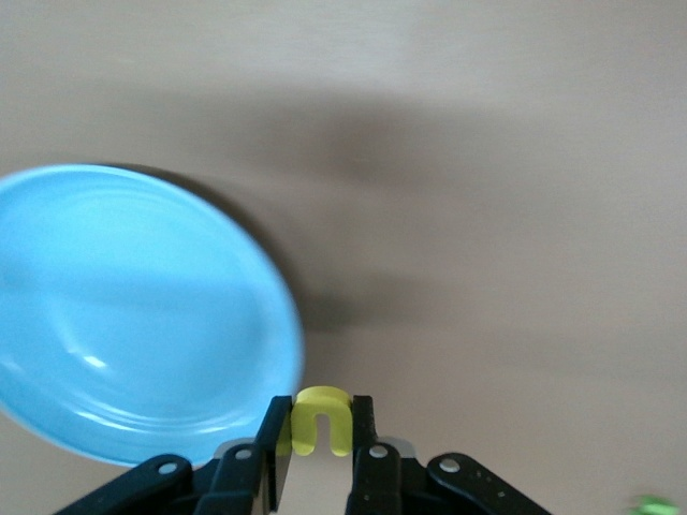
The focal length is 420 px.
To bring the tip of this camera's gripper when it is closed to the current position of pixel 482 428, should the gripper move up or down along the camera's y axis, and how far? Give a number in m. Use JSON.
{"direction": "down", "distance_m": 0.053}

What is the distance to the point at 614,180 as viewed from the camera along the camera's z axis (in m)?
0.221

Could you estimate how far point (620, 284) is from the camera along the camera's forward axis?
0.244 m

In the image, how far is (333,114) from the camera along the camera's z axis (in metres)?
0.211

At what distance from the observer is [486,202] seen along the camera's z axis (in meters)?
0.226

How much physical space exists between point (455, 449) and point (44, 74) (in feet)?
1.096

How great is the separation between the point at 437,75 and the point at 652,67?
0.341 feet

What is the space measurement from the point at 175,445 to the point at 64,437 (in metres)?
0.070

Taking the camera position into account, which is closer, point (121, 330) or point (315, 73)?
point (315, 73)

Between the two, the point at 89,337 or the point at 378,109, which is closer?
the point at 378,109

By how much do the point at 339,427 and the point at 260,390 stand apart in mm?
116

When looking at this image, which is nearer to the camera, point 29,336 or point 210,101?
point 210,101

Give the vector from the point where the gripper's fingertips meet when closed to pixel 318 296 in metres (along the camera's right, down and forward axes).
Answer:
(-0.007, -0.041, 0.087)

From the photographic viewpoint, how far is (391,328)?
0.258m

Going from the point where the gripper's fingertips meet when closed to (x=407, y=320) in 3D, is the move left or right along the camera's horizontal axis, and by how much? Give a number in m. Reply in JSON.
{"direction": "right", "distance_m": 0.047}

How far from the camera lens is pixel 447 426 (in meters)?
0.287

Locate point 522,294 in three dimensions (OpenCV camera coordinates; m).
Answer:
(0.105, 0.019, 0.247)

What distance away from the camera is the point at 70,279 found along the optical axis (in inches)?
9.61

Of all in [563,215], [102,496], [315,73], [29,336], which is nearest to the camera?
[102,496]

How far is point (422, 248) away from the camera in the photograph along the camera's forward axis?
0.237 meters

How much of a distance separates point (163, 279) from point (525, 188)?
211 millimetres

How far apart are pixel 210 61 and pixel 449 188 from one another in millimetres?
137

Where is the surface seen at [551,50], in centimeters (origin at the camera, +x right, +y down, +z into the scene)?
(9.8, -10.2, 19.8)

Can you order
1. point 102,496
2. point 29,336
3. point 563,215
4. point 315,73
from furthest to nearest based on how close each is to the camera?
point 29,336, point 563,215, point 315,73, point 102,496

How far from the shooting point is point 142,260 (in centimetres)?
23.9

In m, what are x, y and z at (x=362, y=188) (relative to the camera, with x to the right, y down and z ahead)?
(0.008, -0.040, 0.225)

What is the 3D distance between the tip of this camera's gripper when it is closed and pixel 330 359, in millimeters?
104
